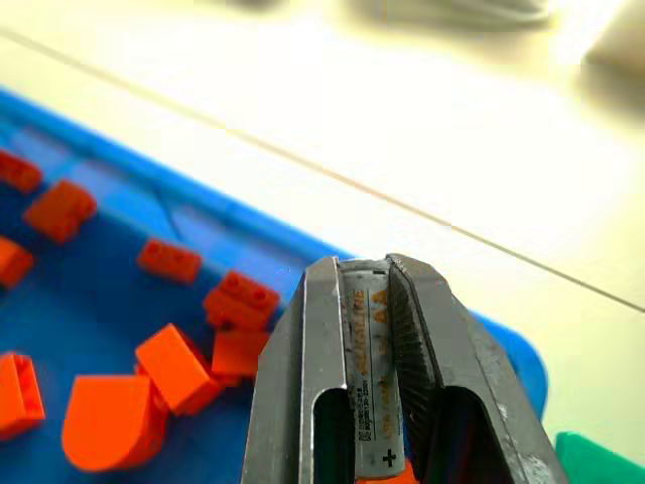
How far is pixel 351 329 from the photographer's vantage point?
0.286ft

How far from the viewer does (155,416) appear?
0.160 meters

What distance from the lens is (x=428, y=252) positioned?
0.738ft

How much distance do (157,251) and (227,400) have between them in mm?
86

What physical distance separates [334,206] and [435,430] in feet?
0.594

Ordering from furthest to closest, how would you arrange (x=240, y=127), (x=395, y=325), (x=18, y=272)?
1. (x=240, y=127)
2. (x=18, y=272)
3. (x=395, y=325)

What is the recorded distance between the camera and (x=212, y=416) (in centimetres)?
17.1

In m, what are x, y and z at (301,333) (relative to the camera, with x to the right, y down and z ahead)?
(-0.003, 0.016, 0.069)

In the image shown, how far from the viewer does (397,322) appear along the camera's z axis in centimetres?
8.3

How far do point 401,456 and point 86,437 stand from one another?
4.85 inches

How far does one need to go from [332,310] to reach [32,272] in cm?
20.6

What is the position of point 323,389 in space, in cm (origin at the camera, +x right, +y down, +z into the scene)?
(0.1, 2.2, 5.8)

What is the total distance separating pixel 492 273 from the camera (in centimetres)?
22.0

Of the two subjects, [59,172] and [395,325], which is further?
[59,172]

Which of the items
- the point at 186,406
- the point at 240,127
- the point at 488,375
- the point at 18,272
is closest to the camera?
the point at 488,375

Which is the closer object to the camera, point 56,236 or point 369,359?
point 369,359

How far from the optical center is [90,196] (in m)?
0.228

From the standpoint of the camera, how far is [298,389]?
0.197 feet

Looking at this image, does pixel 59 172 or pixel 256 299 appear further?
pixel 59 172

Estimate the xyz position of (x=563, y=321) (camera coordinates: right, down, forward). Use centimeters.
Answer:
(12.9, 4.2, 20.7)

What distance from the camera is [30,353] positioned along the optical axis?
0.599ft

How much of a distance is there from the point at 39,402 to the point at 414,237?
0.199 m

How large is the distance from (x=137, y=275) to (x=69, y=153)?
0.290 feet
